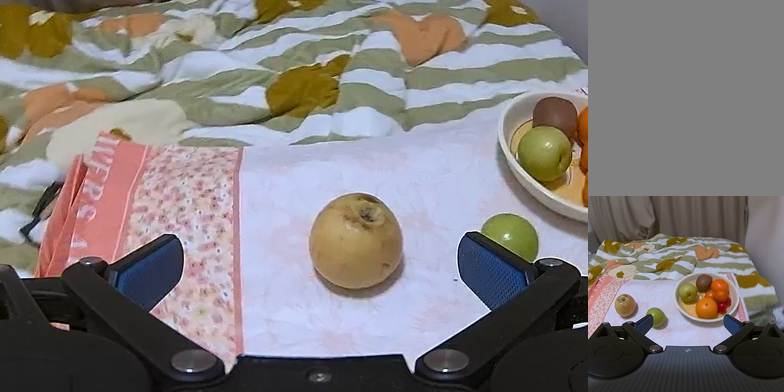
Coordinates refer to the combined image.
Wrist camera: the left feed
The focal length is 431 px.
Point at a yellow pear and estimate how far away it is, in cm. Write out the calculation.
Pixel: (356, 241)
Edges: (356, 193), (356, 291)
Apparent span = 291 - 193 = 98 px
Actual span ≈ 7.2 cm
Distance from the camera = focal length × actual span / apparent span = 431 × 7.2 / 98 = 31.7 cm
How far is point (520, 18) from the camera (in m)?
1.081
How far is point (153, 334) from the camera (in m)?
0.068
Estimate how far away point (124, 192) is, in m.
0.406
